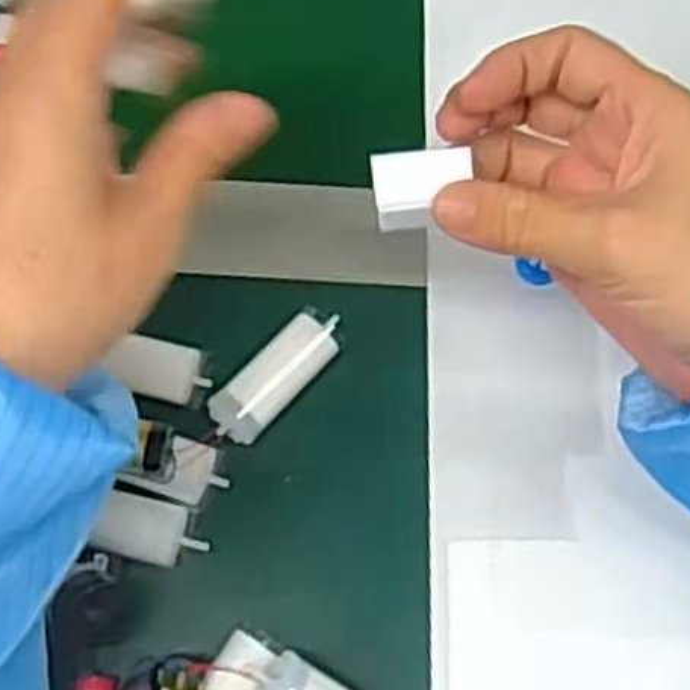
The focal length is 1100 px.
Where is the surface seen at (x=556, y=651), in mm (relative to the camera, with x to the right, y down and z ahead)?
(73, 102, 387)

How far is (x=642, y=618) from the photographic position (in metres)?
0.39

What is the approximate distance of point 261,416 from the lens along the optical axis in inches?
15.60

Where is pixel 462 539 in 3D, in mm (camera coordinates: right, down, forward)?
(42, 66, 394)

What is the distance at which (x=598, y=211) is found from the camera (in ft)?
0.98

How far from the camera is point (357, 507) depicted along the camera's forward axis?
405 mm

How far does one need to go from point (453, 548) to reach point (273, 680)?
78 mm

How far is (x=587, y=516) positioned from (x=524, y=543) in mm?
25

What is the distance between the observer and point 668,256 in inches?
11.38

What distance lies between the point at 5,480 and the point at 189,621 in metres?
0.14

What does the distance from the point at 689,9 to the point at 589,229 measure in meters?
0.23

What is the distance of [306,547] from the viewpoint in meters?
0.40

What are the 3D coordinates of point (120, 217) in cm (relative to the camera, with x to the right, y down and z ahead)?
(-6.0, -3.5, 29.6)

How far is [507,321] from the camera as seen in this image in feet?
1.36

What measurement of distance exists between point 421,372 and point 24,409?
18.1cm

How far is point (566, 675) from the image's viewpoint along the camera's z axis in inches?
15.17

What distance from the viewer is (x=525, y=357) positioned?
411 millimetres

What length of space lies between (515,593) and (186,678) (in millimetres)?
113
